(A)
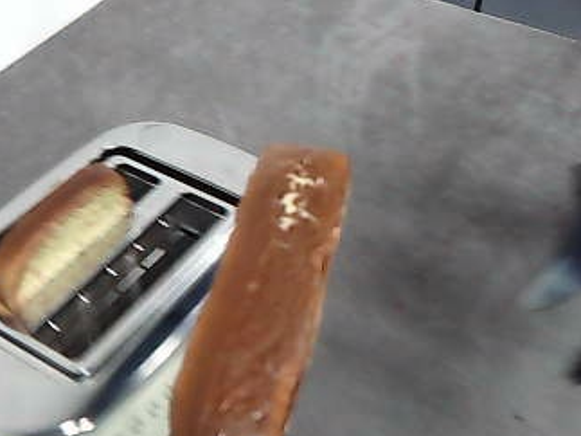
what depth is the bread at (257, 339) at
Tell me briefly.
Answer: 4.4 in.
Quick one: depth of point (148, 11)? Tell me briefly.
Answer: Point (148, 11) sits about 40.1 in away.
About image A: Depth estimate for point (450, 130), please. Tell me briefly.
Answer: I'd estimate 33.5 in.
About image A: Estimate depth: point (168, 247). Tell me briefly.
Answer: Depth: 18.8 in.
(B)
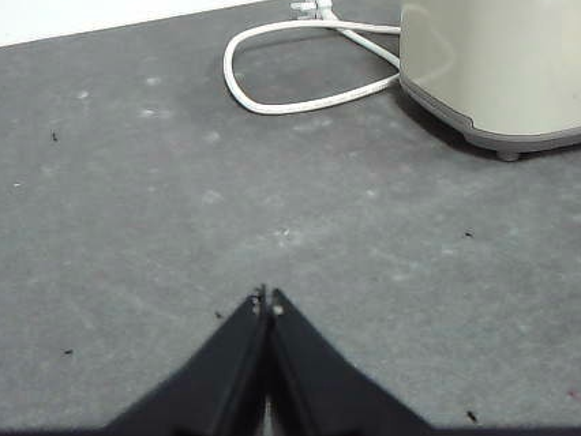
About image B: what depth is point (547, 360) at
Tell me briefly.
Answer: About 10.8 in.
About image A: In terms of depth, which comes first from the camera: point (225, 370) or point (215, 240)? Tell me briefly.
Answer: point (225, 370)
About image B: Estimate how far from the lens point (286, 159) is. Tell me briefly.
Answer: Close to 17.0 in.
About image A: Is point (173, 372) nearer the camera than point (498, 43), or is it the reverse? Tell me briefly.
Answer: That's point (173, 372).
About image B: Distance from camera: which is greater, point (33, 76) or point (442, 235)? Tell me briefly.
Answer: Point (33, 76) lies farther out.
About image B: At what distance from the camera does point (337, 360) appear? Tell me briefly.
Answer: 3.9 in, roughly.
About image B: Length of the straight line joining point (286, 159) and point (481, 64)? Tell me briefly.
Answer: Around 5.6 in, point to point.
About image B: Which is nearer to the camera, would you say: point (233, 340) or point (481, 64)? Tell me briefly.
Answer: Closer: point (233, 340)
